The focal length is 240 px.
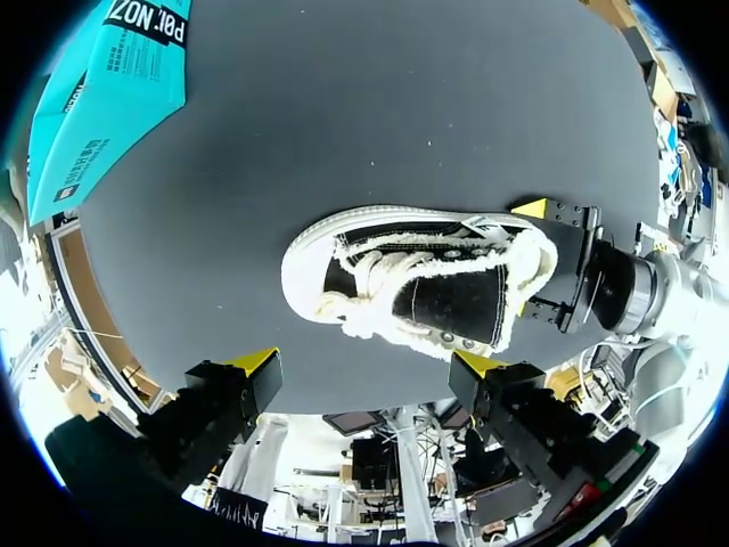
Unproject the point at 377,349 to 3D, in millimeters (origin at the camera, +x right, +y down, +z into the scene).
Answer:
(13, 100, 281)

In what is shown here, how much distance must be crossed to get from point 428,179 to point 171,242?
0.990ft

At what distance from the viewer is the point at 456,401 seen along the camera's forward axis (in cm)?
99.2

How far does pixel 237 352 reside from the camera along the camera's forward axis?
28.9cm

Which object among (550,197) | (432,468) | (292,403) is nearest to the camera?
(550,197)

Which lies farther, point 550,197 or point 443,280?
point 550,197

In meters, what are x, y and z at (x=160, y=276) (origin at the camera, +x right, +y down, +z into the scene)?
(-0.286, 0.013, 0.242)

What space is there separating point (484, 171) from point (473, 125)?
0.151 feet

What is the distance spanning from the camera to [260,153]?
0.631 feet

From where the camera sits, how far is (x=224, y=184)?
202mm

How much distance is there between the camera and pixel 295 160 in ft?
0.645

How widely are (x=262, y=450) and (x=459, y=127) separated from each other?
2030 mm

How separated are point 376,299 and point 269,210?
13.8cm

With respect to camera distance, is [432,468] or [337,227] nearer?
[337,227]

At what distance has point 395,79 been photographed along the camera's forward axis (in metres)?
0.167

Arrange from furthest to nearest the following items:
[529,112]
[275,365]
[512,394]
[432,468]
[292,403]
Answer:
1. [432,468]
2. [292,403]
3. [529,112]
4. [275,365]
5. [512,394]

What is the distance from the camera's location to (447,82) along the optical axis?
6.52 inches

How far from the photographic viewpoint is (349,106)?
178 mm

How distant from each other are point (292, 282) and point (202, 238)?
0.130m

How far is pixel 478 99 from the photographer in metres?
0.171

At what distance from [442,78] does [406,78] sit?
0.115 feet

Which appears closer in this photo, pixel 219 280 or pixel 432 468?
pixel 219 280

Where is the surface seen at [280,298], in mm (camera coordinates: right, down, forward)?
(-95, 34, 252)
